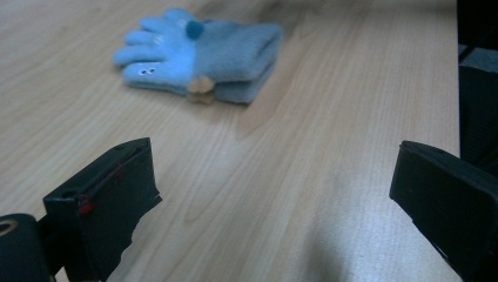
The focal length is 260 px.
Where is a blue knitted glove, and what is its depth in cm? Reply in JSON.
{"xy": [200, 55], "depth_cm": 18.5}
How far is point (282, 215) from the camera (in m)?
0.133
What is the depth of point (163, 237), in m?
0.127
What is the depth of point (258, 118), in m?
0.174
